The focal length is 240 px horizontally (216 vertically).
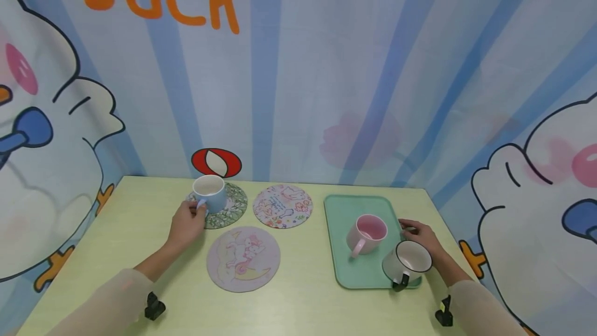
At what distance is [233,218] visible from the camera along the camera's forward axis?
66.9 centimetres

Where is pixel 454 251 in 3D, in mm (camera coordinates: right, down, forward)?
(438, 259, 683)

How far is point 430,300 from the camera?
1.908ft

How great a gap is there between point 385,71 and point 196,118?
0.453 m

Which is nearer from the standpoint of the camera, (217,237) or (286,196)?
(217,237)

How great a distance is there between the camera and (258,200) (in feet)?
2.376

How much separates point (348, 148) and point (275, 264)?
1.297 feet

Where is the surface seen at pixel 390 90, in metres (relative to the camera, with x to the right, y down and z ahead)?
(0.217, -0.204, 0.574)

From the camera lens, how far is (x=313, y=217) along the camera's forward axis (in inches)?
27.95

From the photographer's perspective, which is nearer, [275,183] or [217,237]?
[217,237]

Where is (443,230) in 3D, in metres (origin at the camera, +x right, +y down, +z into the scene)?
(0.428, 0.204, 0.715)

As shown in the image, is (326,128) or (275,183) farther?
(275,183)

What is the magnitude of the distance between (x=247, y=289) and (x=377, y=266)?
0.324 meters

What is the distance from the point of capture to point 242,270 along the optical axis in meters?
0.568

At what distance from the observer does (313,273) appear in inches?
23.06

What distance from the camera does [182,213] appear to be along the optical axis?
551mm

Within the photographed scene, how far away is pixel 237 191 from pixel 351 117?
0.413 m

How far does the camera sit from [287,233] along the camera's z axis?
25.85 inches

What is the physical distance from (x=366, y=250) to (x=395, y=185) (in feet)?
1.032

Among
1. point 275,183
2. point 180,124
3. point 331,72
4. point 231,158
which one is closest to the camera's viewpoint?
point 331,72

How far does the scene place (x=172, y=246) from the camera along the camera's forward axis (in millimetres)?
477

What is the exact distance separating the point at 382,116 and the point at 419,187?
365 millimetres

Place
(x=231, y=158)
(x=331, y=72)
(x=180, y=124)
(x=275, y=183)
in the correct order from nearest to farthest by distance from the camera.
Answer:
(x=331, y=72) → (x=180, y=124) → (x=231, y=158) → (x=275, y=183)
